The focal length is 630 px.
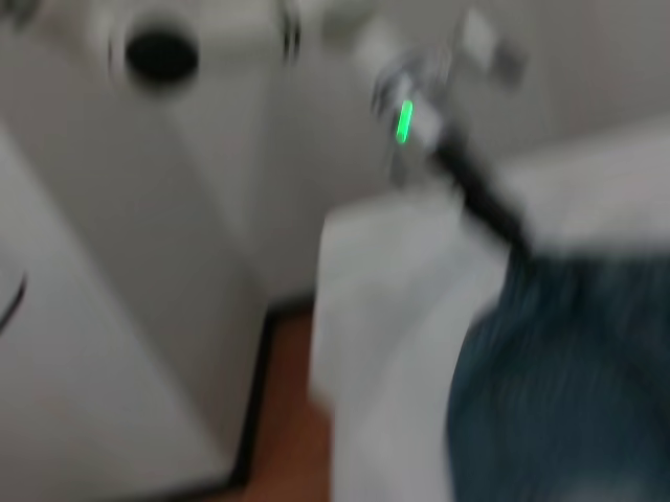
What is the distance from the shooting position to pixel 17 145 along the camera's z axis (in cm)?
109.2

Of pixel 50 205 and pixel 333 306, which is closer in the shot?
pixel 333 306

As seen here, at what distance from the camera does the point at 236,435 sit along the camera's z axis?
155.2 centimetres

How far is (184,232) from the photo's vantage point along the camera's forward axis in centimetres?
157.0

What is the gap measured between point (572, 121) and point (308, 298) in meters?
0.95

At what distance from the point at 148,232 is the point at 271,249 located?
530mm

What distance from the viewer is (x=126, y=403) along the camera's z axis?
1.42m

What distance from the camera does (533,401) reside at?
0.45m

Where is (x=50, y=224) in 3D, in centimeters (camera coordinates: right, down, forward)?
(-53.3, -5.2, 117.0)

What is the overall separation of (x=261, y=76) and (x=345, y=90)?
21.6 cm

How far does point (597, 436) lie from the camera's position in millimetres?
409

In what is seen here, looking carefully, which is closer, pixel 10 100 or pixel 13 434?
pixel 10 100

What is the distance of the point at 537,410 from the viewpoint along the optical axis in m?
0.44

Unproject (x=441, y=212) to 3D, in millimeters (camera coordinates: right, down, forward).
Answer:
(118, -48, 752)

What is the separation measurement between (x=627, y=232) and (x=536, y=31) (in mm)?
912

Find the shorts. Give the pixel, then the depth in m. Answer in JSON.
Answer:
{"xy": [565, 378], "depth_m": 0.459}

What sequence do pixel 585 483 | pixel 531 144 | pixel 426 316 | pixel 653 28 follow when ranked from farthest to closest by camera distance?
pixel 531 144 > pixel 653 28 > pixel 426 316 > pixel 585 483

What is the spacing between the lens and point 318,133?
5.453 ft
